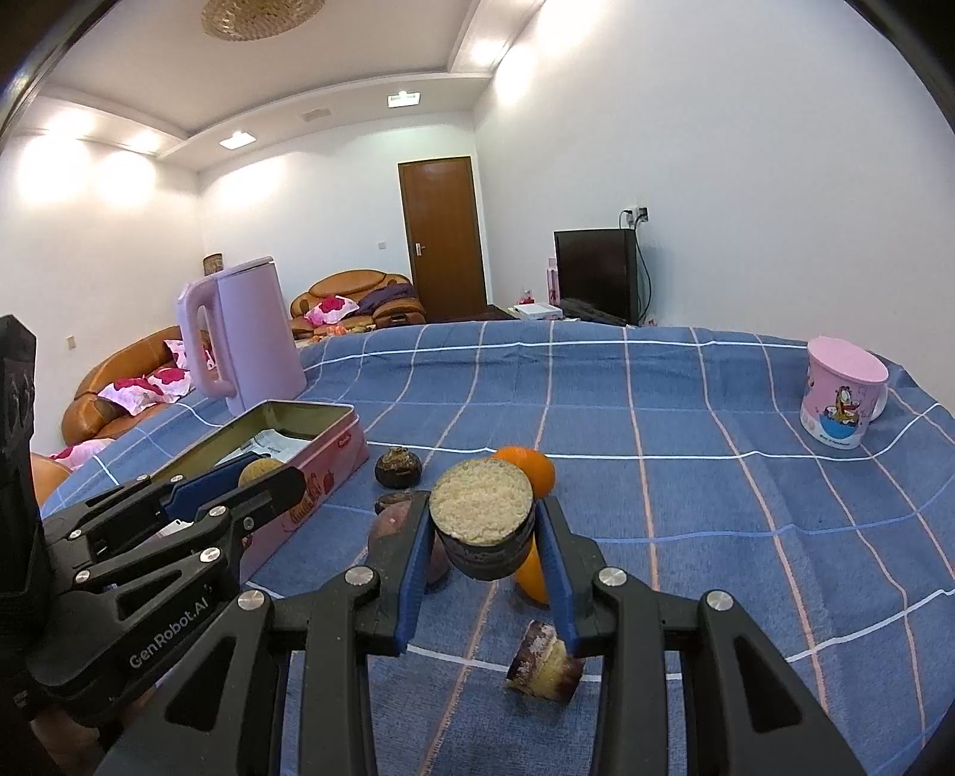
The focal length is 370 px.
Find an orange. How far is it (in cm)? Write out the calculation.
Pixel: (535, 464)
Opposite edges: (508, 446), (552, 489)
Size in the image = √((552 − 508)² + (489 − 446)²) = 62 px
Real size ≈ 4.1 cm
Distance from the camera = focal length × real size / size in the image = 370 × 4.1 / 62 = 24.5 cm
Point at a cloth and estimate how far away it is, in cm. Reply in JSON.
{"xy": [738, 486], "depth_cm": 22.0}
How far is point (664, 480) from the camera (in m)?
0.247
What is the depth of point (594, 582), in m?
0.072
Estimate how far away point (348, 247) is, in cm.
381.4
